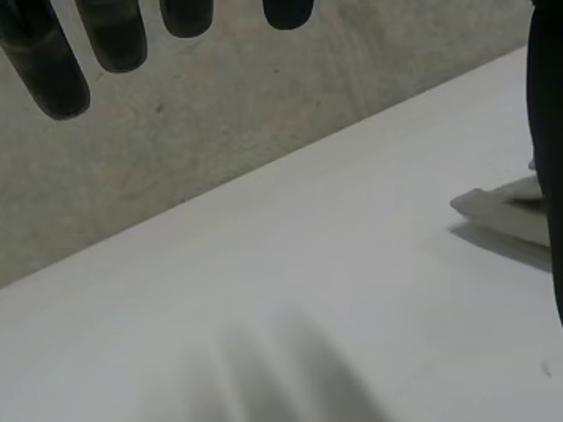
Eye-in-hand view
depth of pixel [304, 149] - 69.8 cm
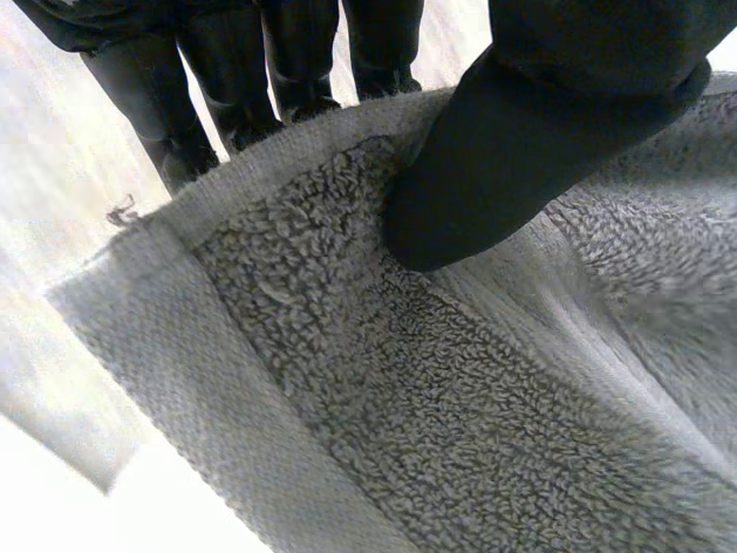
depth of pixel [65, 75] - 46.6 cm
